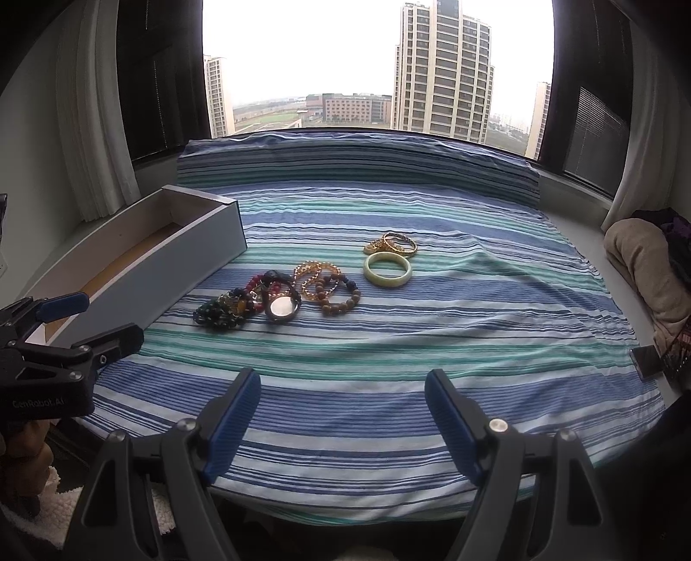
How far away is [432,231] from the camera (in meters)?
0.52

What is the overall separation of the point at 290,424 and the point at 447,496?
0.18 metres

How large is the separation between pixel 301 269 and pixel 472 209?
0.48 m

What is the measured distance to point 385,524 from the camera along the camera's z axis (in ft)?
0.59

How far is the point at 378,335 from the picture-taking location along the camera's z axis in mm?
335

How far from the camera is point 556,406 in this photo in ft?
0.78

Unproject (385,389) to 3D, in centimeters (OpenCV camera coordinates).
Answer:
(4.8, 10.2, 28.0)

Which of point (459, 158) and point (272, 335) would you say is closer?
point (272, 335)

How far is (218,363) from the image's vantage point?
299 millimetres

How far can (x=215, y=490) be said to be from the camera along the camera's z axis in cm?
19.1

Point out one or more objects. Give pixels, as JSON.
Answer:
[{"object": "jade bangle", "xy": [388, 269]}]

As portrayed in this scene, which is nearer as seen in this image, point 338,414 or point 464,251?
point 338,414

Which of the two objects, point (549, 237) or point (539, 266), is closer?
point (539, 266)

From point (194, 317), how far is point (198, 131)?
32.34 inches

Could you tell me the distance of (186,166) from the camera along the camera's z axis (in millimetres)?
705

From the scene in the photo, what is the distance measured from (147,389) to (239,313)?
0.552ft

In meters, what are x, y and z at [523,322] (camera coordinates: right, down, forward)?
(0.284, 0.038, 0.345)

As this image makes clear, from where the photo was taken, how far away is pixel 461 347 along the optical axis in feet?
1.05
